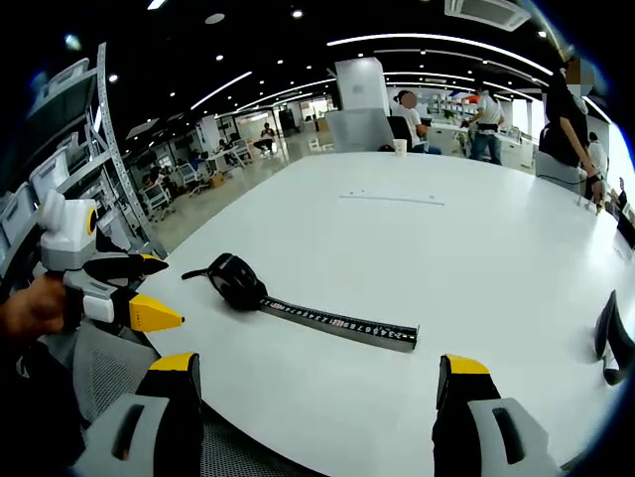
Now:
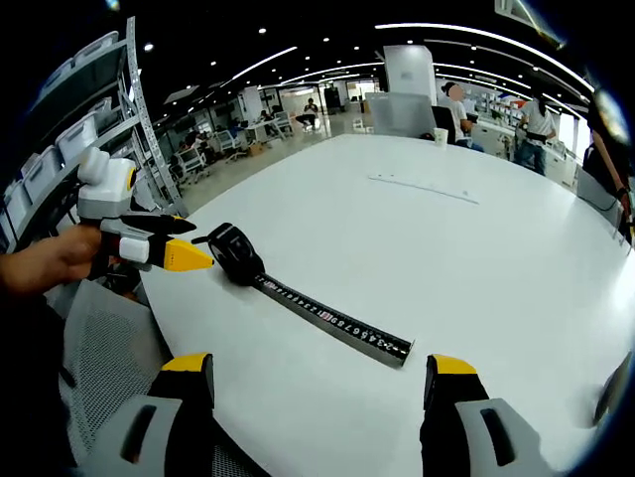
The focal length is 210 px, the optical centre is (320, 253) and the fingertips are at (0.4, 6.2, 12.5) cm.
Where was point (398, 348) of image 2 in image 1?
[407, 335]
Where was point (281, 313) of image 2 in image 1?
[292, 328]
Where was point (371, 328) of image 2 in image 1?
[380, 324]
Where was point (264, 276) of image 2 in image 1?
[269, 299]
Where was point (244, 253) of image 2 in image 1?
[249, 280]
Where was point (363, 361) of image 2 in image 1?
[375, 352]
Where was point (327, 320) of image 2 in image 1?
[340, 326]
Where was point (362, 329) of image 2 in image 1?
[372, 327]
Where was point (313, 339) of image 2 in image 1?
[325, 344]
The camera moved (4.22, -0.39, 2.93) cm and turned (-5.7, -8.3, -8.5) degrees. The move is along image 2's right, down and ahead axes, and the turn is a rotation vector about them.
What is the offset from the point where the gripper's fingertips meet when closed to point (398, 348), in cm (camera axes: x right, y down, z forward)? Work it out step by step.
In image 1: (407, 335)
Lens distortion: large, but it mostly cancels out here
Corrected for the turn = (407, 335) rotated by (5.7, 8.3, 8.5) degrees = (429, 331)
Parallax in x = 429 - 398 = 31 px
Pixels from centre = 429 - 320 = 109 px
Depth = (focal length * move right - pixels from centre * move ahead) / parallax = (210 * 4.22 - 109 * 2.93) / 31 = (886.2 - 319.37) / 31 = 566.83 / 31 = 18.3 cm
Right of the camera: about 7.8 cm
Down from the camera: about 9.4 cm
Offset = (right, down, depth) - fingertips = (7.8, 9.4, 18.3) - (0.4, 6.2, 12.5) = (7.4, 3.2, 5.8) cm
Would closing now pinch that exact spot? no
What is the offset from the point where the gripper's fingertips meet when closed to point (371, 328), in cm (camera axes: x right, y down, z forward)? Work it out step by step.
In image 1: (380, 324)
Lens distortion: small
Corrected for the turn = (380, 324) rotated by (5.7, 8.3, 8.5) degrees = (402, 315)
Parallax in x = 402 - 371 = 31 px
Pixels from centre = 402 - 320 = 82 px
Depth = (focal length * move right - pixels from centre * move ahead) / parallax = (210 * 4.22 - 82 * 2.93) / 31 = (886.2 - 240.26) / 31 = 645.94 / 31 = 20.8 cm
Right of the camera: about 5.4 cm
Down from the camera: about 7.9 cm
Offset = (right, down, depth) - fingertips = (5.4, 7.9, 20.8) - (0.4, 6.2, 12.5) = (5.0, 1.7, 8.3) cm
Would closing now pinch that exact spot? no
